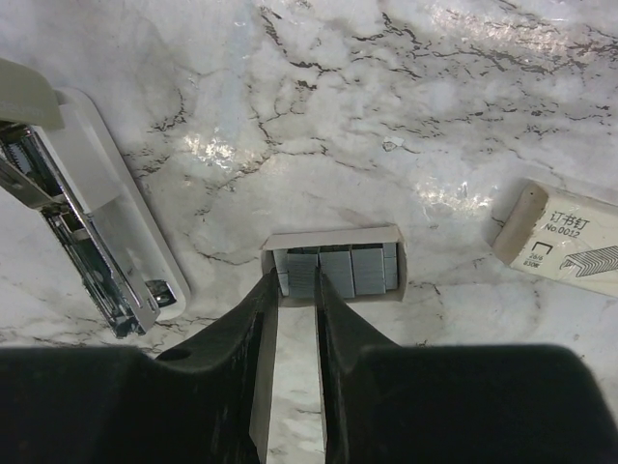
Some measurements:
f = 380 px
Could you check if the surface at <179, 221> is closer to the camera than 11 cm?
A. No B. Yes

A

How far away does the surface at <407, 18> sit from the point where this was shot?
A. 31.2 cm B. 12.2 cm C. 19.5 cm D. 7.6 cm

B

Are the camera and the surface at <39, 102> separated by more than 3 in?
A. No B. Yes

B

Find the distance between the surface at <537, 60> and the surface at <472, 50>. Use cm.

2.1 cm

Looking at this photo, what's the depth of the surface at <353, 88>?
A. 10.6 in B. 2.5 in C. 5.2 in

C

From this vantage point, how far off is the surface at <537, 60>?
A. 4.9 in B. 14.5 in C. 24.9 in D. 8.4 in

A

